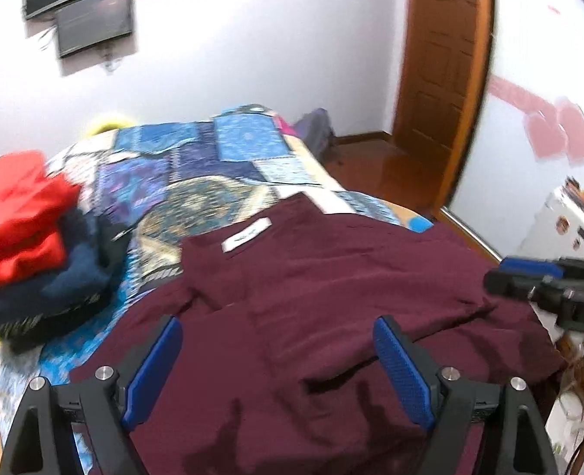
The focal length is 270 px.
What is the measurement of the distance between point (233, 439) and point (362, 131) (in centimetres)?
229.0

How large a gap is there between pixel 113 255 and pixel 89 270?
3.49 inches

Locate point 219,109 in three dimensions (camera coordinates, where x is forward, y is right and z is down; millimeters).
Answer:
(1391, -413, -755)

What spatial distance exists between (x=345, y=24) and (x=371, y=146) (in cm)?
101.7

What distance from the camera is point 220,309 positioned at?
268 millimetres

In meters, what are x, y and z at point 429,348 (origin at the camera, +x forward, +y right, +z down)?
(0.185, 0.115, 0.090)

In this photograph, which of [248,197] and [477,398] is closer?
[477,398]

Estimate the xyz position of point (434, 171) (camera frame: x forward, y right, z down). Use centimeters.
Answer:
(182.8, 111.7, -52.4)

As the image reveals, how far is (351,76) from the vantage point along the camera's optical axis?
1679 millimetres

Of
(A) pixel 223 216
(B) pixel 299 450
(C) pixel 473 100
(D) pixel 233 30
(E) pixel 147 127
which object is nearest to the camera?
(B) pixel 299 450

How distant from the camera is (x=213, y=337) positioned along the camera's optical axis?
0.241 m

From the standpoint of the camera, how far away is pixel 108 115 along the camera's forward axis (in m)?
1.043

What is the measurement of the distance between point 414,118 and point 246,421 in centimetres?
224.5

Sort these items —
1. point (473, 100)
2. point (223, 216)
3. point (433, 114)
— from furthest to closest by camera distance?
1. point (433, 114)
2. point (473, 100)
3. point (223, 216)

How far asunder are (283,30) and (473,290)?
5.450 feet

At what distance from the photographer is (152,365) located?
2.92 inches

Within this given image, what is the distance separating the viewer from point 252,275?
29.5 cm

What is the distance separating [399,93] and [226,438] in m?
2.369

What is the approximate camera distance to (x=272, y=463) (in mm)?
140

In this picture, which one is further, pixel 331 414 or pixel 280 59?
pixel 280 59

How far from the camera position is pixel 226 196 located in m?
0.397

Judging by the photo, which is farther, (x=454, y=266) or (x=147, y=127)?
(x=147, y=127)

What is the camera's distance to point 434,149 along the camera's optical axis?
1.783 m
